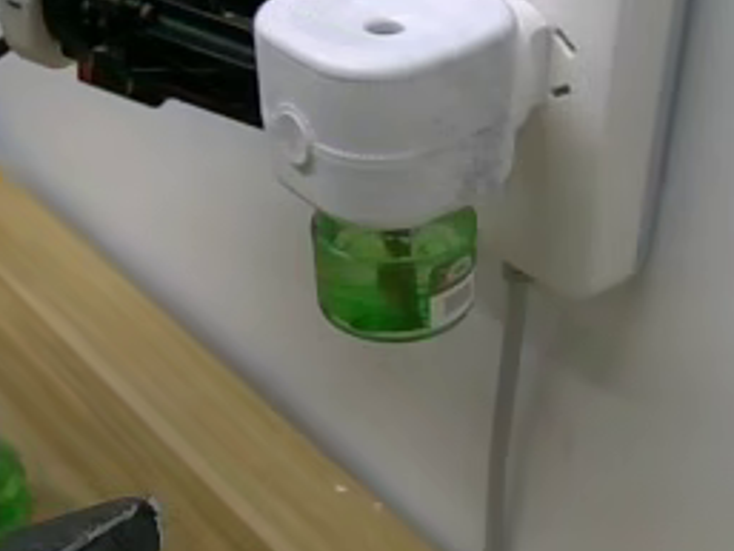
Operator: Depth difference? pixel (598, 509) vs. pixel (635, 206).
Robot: Roughly 8.7 cm.
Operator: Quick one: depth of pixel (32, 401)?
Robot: Roughly 53.8 cm.
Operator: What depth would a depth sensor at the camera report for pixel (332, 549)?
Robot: Roughly 45.4 cm.
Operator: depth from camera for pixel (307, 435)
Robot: Roughly 54.6 cm.
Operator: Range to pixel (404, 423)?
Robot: Roughly 48.3 cm.
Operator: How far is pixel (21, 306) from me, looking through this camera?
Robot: Roughly 60.8 cm.
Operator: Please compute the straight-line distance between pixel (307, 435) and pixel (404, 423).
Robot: Roughly 7.9 cm.
